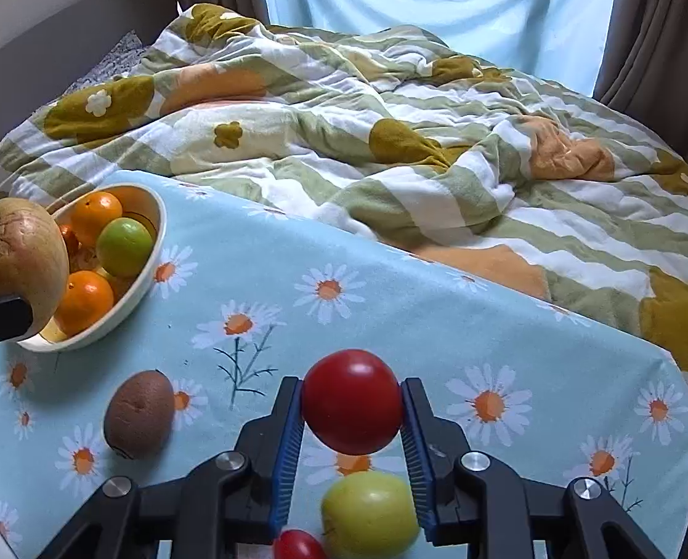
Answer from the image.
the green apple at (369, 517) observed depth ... 15.4 cm
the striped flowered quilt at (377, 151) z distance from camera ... 65.6 cm
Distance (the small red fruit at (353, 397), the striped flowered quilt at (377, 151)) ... 61.6 cm
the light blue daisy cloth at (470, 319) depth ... 27.0 cm
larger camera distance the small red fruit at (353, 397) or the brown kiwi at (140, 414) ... The brown kiwi
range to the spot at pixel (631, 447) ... 19.5 cm
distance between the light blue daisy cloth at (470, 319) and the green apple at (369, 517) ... 16.5 cm
